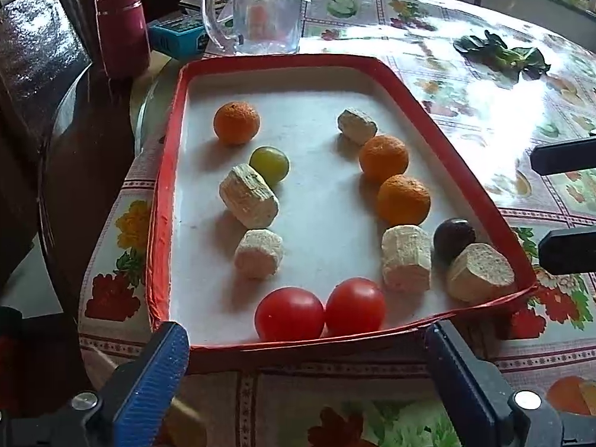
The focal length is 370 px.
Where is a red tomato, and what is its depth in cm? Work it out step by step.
Pixel: (288, 314)
Edges: (255, 314), (324, 314)
Size in pixels = 324 − 255 = 69 px
True size ≈ 3.2 cm
Depth = focal length × true size ÷ size in pixels = 370 × 3.2 ÷ 69 = 17.2 cm
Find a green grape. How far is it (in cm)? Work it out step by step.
Pixel: (269, 161)
Edges: (257, 148), (284, 178)
Size in pixels = √((284 − 257)² + (178 − 148)²) = 40 px
True size ≈ 2.7 cm
Depth = focal length × true size ÷ size in pixels = 370 × 2.7 ÷ 40 = 25.0 cm
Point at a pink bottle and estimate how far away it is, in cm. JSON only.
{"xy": [121, 22], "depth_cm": 38.9}
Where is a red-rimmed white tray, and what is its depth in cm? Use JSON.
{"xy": [328, 225], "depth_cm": 23.4}
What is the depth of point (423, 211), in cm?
22.3
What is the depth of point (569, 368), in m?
0.169
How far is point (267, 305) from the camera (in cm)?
16.5
